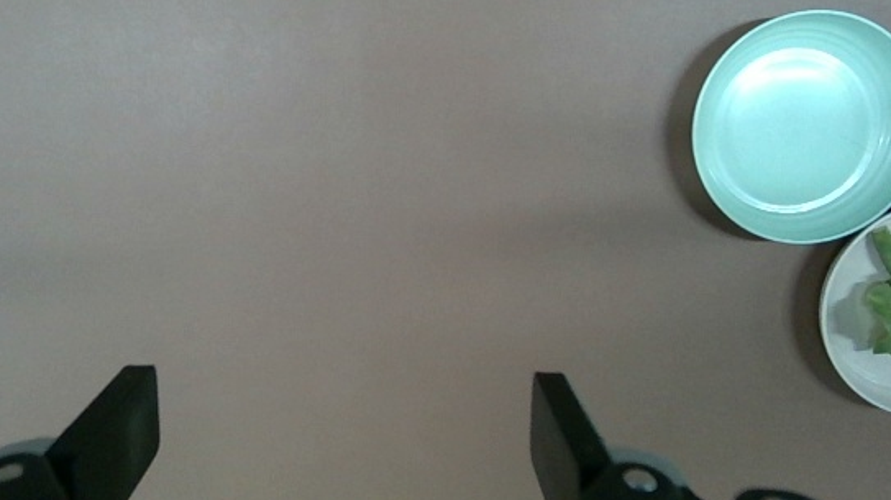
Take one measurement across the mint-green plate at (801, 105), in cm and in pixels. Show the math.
Real size ≈ 19.9 cm
Opposite edges: (799, 12), (799, 243)
Size in the image = 243 - 12 = 231 px
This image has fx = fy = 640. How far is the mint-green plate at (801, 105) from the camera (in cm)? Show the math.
Distance from the camera = focal length × real size / size in the image = 640 × 19.9 / 231 = 55.1 cm
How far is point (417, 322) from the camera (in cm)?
58.5
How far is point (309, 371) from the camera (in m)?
0.592
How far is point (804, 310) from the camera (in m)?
0.580
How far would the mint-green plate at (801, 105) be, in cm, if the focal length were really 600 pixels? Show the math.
Distance from the camera = focal length × real size / size in the image = 600 × 19.9 / 231 = 51.7 cm
